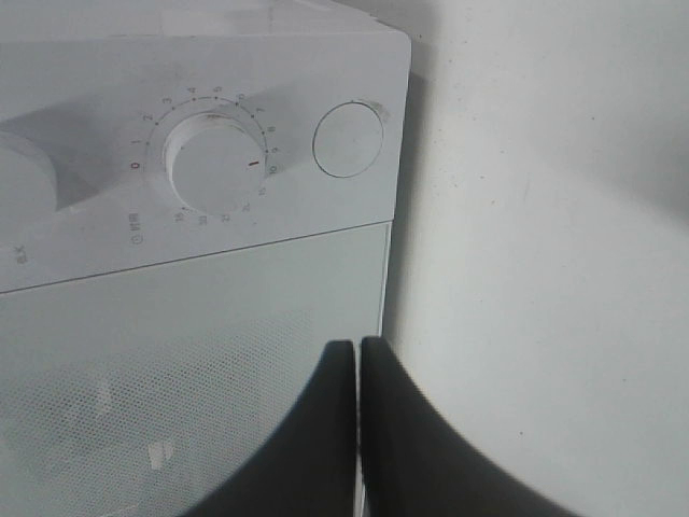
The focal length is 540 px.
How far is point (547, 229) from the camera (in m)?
0.198
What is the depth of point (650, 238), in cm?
16.2
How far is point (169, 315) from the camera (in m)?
0.250
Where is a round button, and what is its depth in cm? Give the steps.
Location: (349, 140)
Endpoints: (321, 166), (375, 112)
Size in the image = sqrt((375 - 321)^2 + (166 - 112)^2) = 76 px
True size: about 3.4 cm
Depth = focal length * true size / size in the image = 540 * 3.4 / 76 = 24.2 cm
